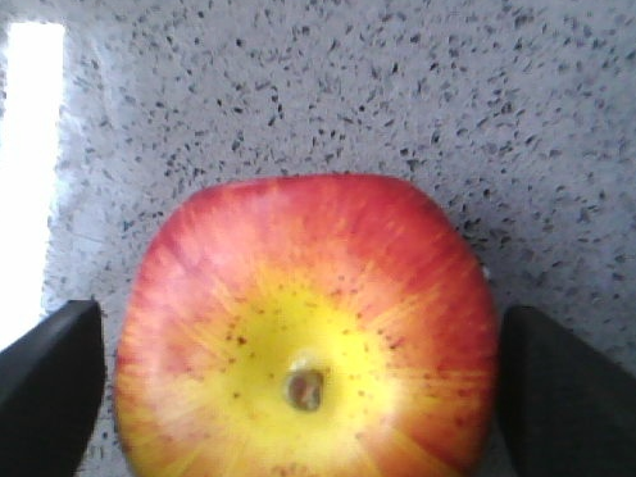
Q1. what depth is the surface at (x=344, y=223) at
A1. 10.3 cm

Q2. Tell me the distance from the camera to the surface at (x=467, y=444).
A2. 10.7 cm

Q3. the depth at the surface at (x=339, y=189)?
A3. 10.7 cm

